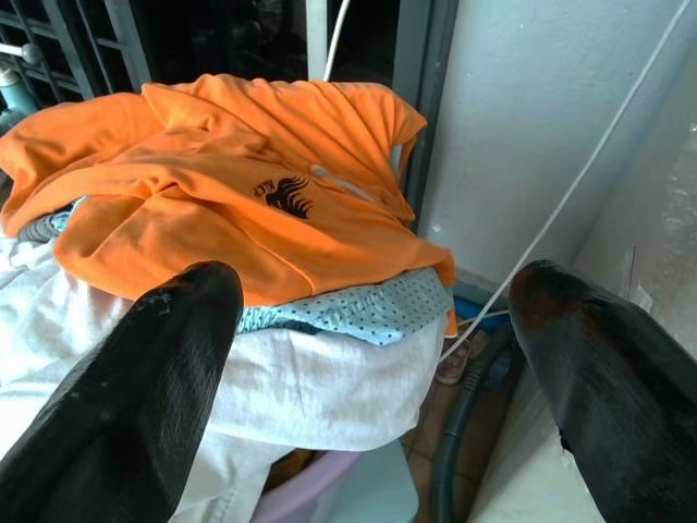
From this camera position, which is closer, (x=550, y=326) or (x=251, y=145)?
(x=550, y=326)

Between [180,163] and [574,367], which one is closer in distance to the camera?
[574,367]

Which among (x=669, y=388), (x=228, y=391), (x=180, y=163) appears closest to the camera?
(x=669, y=388)

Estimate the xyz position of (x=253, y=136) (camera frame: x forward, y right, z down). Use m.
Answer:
(0.368, -0.081, -0.101)

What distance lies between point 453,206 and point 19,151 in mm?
757

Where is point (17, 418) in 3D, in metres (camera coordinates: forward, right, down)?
(0.162, -0.123, 0.059)

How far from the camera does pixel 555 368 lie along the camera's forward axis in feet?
0.280

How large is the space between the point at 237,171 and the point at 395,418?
18.4 cm

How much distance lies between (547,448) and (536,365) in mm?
371

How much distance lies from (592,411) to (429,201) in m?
0.902

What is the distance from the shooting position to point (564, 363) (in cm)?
8.1

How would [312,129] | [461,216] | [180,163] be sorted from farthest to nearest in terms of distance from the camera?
[461,216]
[312,129]
[180,163]

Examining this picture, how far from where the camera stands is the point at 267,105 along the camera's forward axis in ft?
1.327

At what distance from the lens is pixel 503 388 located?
0.919 metres

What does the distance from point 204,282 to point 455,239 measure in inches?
36.71

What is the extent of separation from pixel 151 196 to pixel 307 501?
0.593 ft

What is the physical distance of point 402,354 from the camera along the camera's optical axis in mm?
248

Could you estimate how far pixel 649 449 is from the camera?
6.0cm

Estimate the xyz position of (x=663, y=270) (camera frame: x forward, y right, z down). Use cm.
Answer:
(26.5, 18.8, 0.7)

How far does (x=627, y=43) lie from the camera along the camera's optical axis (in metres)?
0.627

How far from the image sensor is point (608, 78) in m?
0.666

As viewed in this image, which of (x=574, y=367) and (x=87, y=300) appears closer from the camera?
(x=574, y=367)

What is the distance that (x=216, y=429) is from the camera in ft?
0.582
